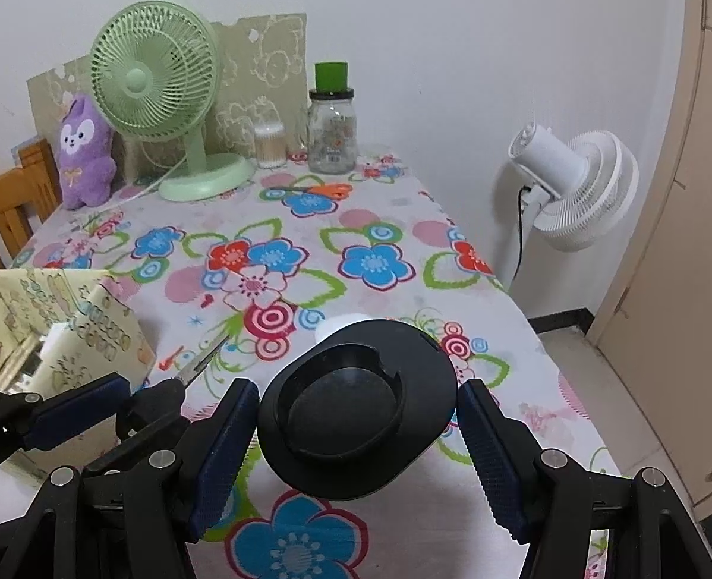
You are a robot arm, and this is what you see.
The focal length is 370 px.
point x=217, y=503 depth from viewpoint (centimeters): 7.6
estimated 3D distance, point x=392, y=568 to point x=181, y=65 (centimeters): 55.5
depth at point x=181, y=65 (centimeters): 36.9
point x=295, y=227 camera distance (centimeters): 45.8
